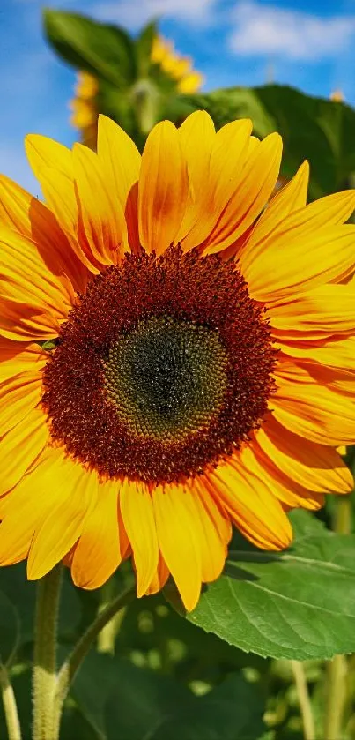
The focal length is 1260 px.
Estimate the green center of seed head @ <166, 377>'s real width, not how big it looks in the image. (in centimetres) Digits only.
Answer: 5.6
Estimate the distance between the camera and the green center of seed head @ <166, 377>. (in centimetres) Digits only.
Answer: 57.4
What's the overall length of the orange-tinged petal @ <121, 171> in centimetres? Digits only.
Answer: 5.4
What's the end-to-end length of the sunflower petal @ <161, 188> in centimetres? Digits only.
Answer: 5.4
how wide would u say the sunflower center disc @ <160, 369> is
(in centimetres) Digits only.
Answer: 11.0
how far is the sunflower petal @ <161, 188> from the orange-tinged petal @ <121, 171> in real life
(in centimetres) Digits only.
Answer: 1.8
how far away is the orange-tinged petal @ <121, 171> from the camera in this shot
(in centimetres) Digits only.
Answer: 51.4
